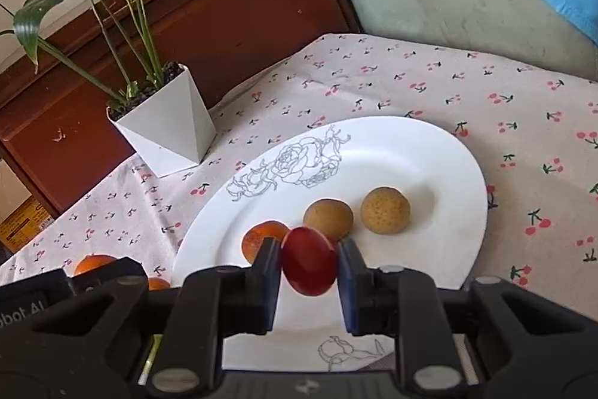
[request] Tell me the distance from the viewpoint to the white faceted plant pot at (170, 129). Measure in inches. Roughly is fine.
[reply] About 16 in.
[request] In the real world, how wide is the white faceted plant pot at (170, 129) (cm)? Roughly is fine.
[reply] It measures about 8 cm.
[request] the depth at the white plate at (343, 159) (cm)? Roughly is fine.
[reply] That's 31 cm.
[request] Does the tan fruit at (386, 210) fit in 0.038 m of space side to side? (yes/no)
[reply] Yes.
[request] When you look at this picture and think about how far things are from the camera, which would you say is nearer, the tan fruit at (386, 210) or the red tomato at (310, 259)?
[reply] The red tomato.
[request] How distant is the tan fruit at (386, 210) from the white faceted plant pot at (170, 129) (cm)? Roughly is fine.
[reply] It comes to 24 cm.
